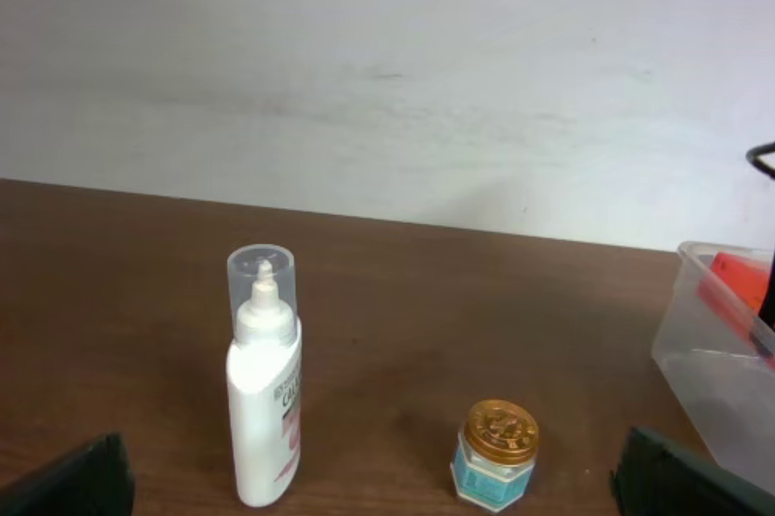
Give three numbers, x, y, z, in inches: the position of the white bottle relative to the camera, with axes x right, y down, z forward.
-2.0, 1.2, 8.9
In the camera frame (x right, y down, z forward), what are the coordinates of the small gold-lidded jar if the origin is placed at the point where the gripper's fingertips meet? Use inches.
2.4, 2.5, 6.6
